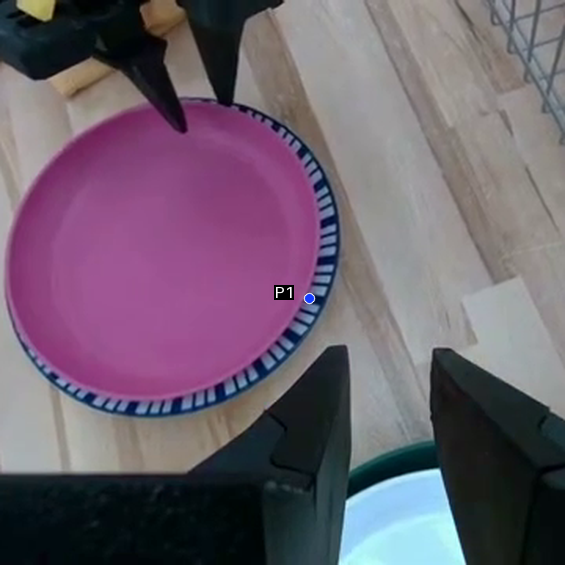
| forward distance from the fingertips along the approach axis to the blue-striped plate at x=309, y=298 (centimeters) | 18.6 |
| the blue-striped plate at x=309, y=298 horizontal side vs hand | left |
